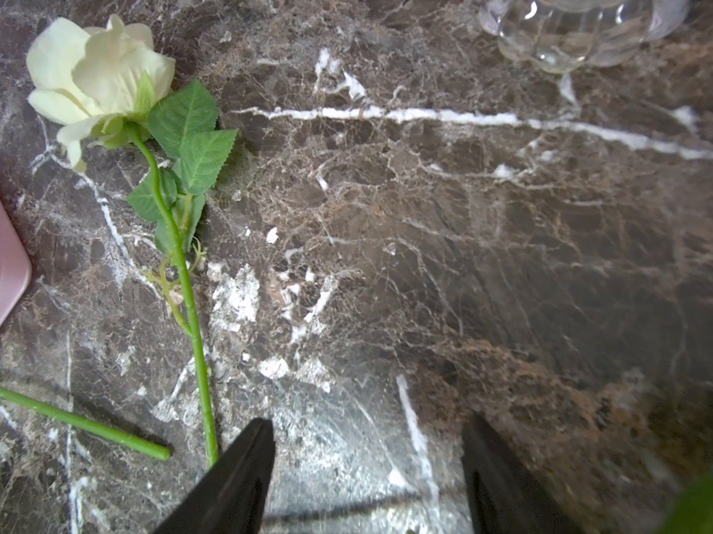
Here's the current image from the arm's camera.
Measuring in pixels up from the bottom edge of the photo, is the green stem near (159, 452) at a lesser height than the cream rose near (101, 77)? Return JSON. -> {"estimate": "yes"}
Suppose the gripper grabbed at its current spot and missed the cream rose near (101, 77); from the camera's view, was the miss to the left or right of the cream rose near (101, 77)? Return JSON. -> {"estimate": "right"}
